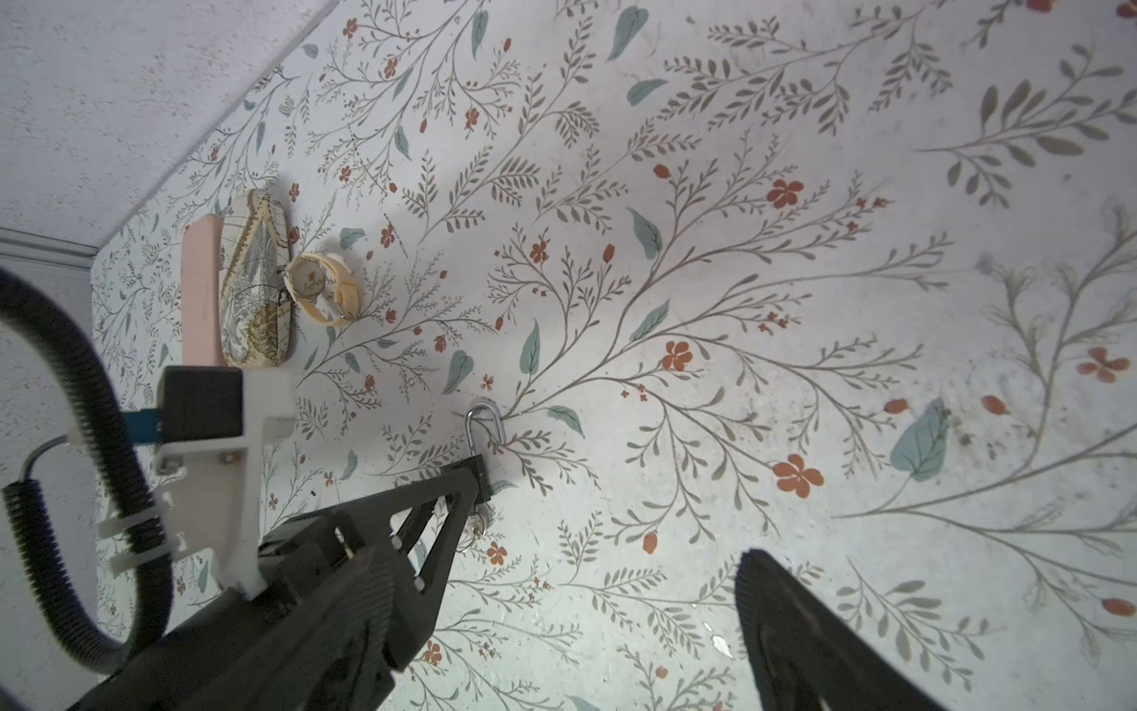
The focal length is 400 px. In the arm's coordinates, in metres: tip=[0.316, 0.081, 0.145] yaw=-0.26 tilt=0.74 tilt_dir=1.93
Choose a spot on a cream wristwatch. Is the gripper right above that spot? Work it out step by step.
Cream wristwatch: pixel (316, 282)
Where the gripper would land: (675, 474)
Offset right in the image ≈ -0.297 m
Offset up in the image ≈ 0.130 m
Image right, in the arm's axes = (cos(yaw), sin(yaw)) = (cos(-0.26), sin(-0.26)) = (0.966, -0.257)
Image up, in the arm's axes = (-sin(yaw), cos(yaw)) = (0.257, 0.966)
Move = offset right × image right + offset up × image up = -0.297 × (0.966, -0.257) + 0.130 × (0.257, 0.966) = (-0.253, 0.202) m
Target = tip + move = (0.316, 0.081) + (-0.253, 0.202) = (0.063, 0.283) m
Length of the move = √((-0.253)² + 0.202²) = 0.324 m
Lined up (within 0.02 m)? 0.324 ≥ 0.02, so no
